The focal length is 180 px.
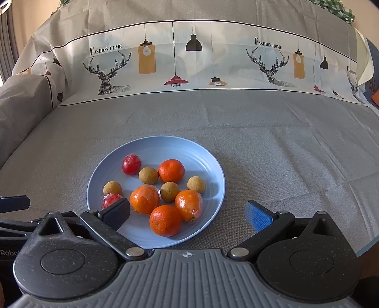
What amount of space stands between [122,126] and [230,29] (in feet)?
1.668

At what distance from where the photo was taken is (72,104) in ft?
1.633

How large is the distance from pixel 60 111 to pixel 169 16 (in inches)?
19.37

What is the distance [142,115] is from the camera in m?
0.417

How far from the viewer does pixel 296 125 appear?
0.379 m

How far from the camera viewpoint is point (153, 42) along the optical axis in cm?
51.3

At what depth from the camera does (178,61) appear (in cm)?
55.4

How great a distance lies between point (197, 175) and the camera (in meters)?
0.268

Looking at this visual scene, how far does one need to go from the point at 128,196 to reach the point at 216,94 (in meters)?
0.381

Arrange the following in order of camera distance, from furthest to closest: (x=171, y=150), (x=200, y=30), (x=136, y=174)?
(x=200, y=30), (x=171, y=150), (x=136, y=174)

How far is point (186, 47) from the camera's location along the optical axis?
0.531m

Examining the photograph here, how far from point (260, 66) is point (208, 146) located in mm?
476

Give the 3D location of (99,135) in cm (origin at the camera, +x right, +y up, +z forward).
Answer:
(-20.0, 5.5, 36.7)

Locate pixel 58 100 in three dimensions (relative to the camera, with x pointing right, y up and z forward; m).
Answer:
(-0.475, 0.215, 0.496)

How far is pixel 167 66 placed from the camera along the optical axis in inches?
22.05

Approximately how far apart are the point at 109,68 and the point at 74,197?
50.9 cm

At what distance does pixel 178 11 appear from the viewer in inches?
18.01

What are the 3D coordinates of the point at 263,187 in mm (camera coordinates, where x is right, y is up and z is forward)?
(116, -44, 255)

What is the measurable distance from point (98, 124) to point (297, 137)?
474mm

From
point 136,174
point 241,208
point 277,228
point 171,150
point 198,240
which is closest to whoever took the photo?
point 277,228

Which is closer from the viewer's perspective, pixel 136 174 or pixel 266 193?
pixel 266 193

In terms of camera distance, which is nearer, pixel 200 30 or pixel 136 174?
pixel 136 174
